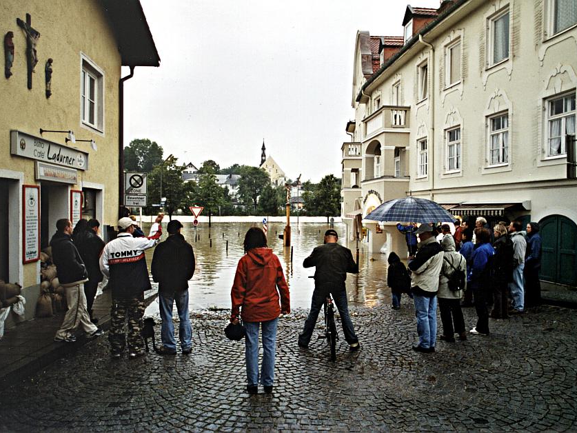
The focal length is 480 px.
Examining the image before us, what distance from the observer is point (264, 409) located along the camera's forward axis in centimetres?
474

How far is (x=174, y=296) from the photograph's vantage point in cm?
658

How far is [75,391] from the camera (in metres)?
5.17

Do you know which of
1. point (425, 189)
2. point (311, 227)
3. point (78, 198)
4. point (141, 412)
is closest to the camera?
point (141, 412)

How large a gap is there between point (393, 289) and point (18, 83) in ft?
24.8

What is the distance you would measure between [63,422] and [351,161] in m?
28.9

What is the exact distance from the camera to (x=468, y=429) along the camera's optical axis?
429 cm

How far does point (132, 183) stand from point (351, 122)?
28.6 metres

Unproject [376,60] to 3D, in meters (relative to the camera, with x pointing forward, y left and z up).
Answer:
(33.03, -6.13, 10.84)

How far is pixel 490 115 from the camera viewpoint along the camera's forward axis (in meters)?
15.2

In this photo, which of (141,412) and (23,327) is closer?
(141,412)

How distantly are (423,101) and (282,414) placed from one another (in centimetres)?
1763

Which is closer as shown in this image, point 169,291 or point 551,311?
point 169,291

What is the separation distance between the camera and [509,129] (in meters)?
14.1

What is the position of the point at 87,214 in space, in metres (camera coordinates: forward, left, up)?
(11.37, 4.81, 0.04)

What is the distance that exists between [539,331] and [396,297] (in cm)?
286

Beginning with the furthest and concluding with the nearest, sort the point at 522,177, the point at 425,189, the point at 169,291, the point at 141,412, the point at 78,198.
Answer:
the point at 425,189 → the point at 522,177 → the point at 78,198 → the point at 169,291 → the point at 141,412

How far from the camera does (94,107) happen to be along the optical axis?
11.7 m

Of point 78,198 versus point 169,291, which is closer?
point 169,291

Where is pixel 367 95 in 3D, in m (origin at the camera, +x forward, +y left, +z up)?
(28.85, -4.77, 7.34)

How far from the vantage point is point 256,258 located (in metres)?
5.19

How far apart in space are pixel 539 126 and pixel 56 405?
12942 millimetres

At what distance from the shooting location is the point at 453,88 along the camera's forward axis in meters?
17.4
